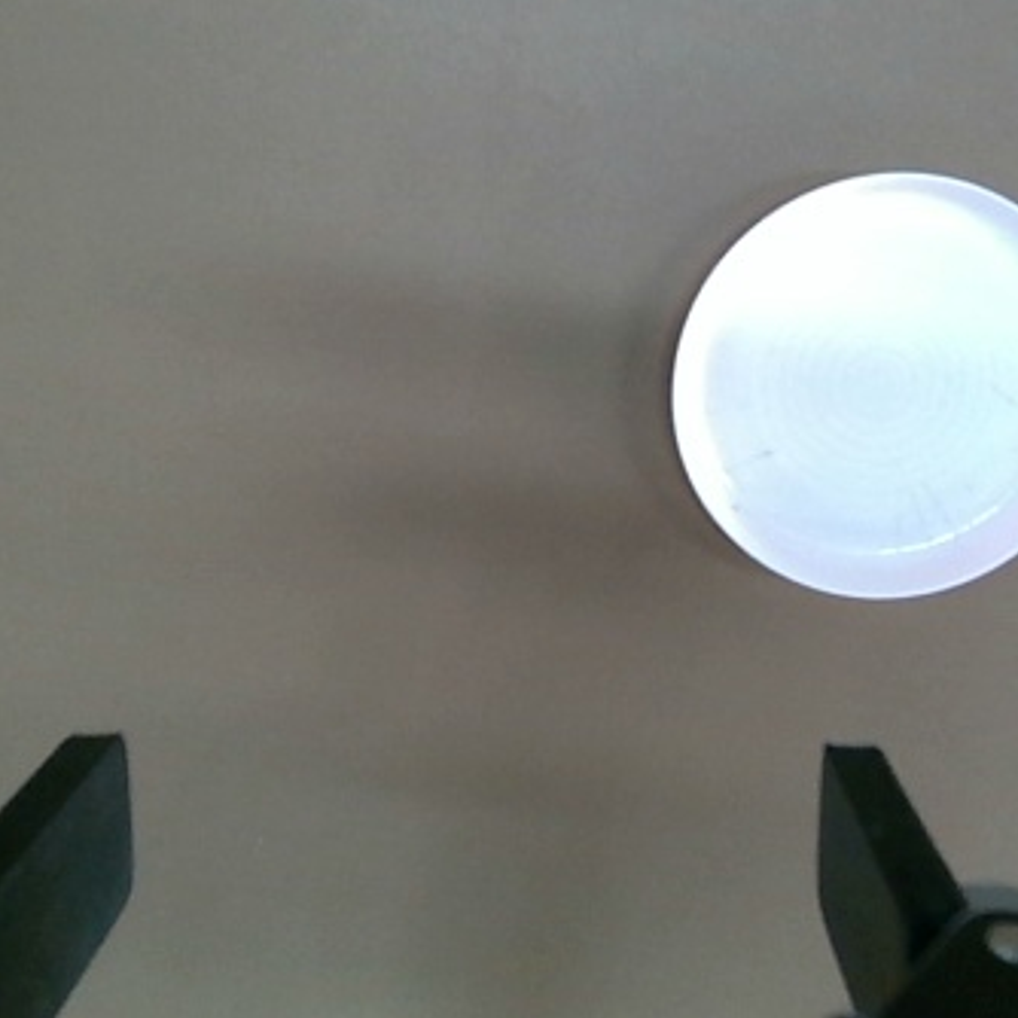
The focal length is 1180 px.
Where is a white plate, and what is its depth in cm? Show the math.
Pixel: (891, 391)
Endpoints: (891, 175), (891, 595)
Apparent size = 595 - 175 = 420 px
Actual size: about 18.5 cm
Distance from the camera = focal length * actual size / apparent size = 1180 * 18.5 / 420 = 52.0 cm
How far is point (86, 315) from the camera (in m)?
0.520
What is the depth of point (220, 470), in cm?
53.3
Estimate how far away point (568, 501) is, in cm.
53.2
